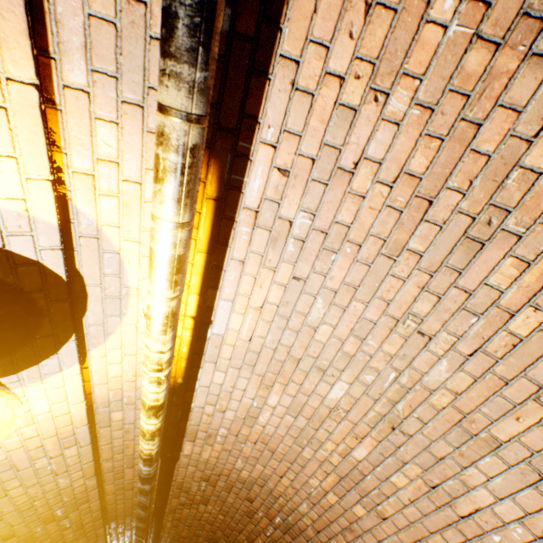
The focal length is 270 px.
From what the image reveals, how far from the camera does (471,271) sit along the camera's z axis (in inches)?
49.4

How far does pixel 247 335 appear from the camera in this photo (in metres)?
1.86

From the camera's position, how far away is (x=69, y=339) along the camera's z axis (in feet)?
4.95

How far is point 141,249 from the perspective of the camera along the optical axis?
4.73 feet

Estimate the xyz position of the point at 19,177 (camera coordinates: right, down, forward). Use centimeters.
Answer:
(-92, -34, 99)

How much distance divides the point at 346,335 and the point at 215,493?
304cm

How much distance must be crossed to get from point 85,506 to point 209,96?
13.0 feet

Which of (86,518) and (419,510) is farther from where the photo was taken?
(86,518)

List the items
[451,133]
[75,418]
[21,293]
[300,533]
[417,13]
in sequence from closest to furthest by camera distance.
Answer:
[417,13]
[451,133]
[21,293]
[75,418]
[300,533]

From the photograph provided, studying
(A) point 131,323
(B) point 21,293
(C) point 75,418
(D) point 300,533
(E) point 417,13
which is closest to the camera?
(E) point 417,13

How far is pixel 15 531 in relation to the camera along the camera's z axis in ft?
7.89

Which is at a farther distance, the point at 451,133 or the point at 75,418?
the point at 75,418

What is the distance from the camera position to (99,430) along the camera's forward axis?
91.1 inches

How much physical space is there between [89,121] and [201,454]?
305 cm

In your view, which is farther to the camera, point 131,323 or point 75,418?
point 75,418

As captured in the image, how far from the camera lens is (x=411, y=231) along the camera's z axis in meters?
1.29

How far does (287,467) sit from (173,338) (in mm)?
2074

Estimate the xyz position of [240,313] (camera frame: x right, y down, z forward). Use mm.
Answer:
(-200, 272, 1756)

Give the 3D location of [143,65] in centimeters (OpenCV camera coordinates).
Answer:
(-47, -77, 101)

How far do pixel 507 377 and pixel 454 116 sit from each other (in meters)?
1.23

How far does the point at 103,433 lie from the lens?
235cm

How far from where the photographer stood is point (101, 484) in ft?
9.57

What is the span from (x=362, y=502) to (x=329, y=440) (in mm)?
576
